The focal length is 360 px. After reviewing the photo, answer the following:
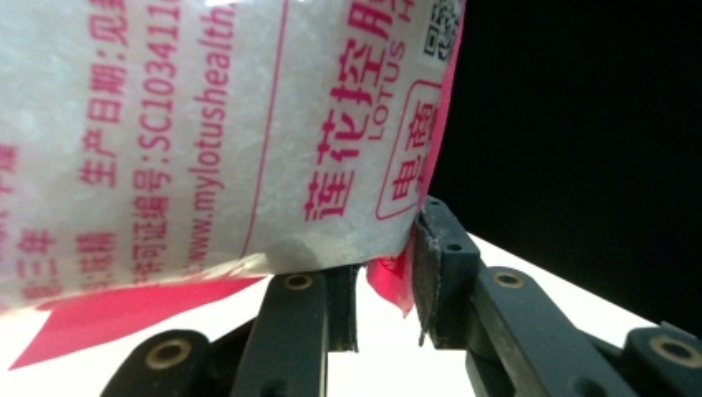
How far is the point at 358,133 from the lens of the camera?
0.06 m

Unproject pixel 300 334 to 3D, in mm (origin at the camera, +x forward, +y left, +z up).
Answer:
(57, 8, -22)

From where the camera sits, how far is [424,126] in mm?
73

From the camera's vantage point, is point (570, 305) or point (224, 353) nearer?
point (224, 353)

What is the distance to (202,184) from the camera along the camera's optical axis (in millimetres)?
56

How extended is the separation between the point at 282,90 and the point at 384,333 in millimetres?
186

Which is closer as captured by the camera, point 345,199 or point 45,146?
point 45,146

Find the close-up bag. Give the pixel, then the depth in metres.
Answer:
[206, 131], 0.052 metres

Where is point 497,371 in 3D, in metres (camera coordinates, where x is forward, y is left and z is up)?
(0.069, -0.028, -0.033)

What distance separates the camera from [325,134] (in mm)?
61

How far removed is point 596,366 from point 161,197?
0.07 metres

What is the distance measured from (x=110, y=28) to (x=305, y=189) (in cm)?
3.6

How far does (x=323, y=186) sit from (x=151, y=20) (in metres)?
0.04

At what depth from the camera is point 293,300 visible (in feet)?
0.22

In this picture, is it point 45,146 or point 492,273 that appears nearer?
point 45,146

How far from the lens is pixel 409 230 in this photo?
88 millimetres

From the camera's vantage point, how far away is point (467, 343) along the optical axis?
7.9cm

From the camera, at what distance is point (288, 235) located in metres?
0.07
